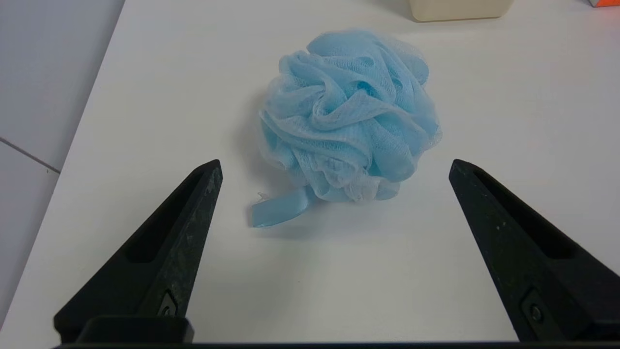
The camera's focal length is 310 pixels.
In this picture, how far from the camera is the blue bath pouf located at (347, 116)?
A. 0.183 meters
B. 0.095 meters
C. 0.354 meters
A.
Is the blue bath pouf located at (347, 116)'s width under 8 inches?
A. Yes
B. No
A.
